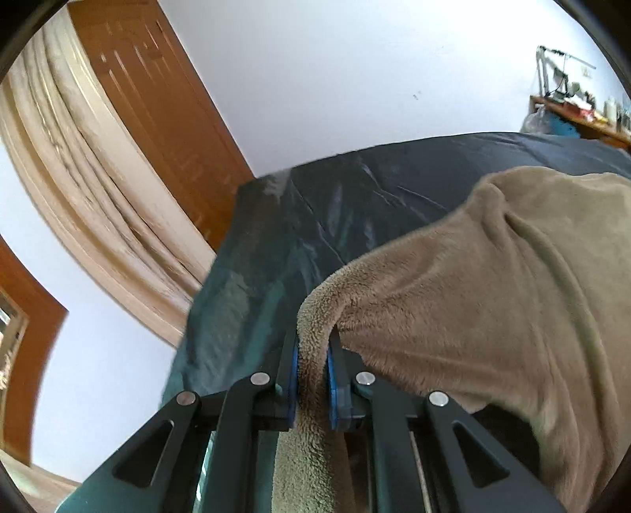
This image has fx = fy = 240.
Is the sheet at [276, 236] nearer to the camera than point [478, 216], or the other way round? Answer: Point [478, 216].
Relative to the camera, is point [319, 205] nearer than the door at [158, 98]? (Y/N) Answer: Y.
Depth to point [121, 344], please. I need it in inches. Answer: ~25.6in.
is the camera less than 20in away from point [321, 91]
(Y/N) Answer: N.
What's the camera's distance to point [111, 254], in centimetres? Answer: ~61.6cm.
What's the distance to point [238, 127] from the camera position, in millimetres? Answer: ~1546mm.
